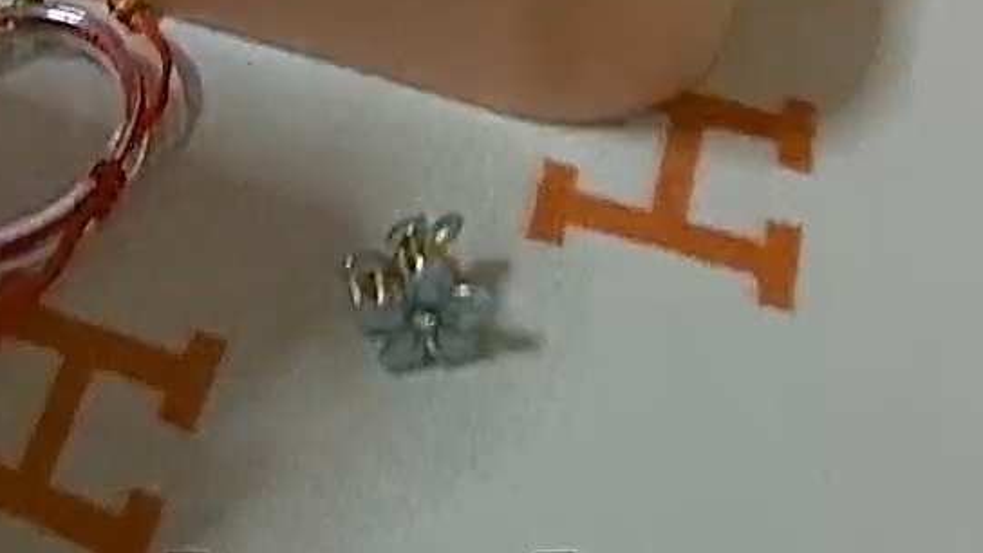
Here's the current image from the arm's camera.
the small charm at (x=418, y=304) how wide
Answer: 1.8 centimetres
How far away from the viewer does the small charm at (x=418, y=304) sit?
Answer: 17.4 centimetres
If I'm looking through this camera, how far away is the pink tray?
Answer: 17.2 centimetres
